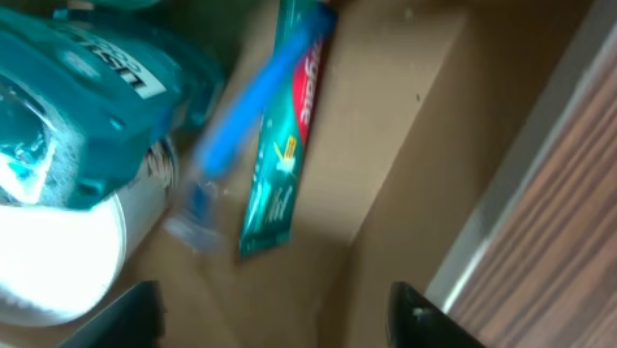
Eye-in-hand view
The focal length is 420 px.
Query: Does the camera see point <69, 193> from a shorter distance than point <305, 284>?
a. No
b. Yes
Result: b
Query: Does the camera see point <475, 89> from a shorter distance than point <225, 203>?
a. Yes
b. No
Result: a
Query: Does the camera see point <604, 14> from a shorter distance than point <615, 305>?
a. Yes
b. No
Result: a
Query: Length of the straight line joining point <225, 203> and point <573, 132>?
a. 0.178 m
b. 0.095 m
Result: a
